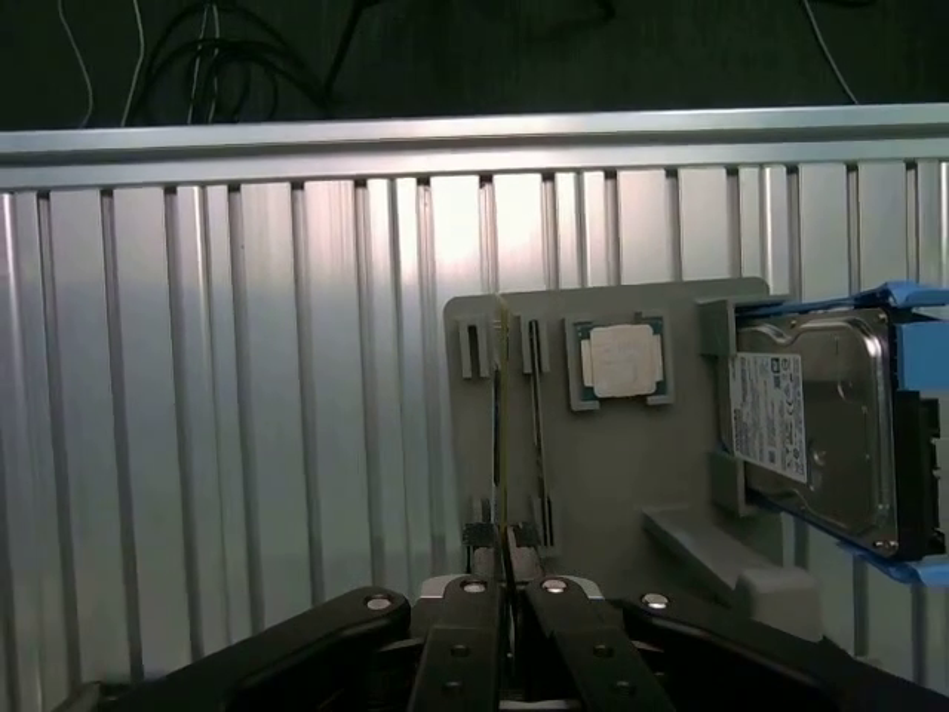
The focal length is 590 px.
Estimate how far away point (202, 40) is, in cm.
118.9
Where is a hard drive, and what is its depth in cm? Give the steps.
Pixel: (832, 441)
Edge pixels: (827, 310), (841, 537)
Apparent size = √((841 - 827)² + (537 - 310)²) = 227 px
True size ≈ 9.9 cm
Depth = focal length × true size / apparent size = 590 × 9.9 / 227 = 25.7 cm
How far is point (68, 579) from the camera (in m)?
0.37
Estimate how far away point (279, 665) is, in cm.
8.1
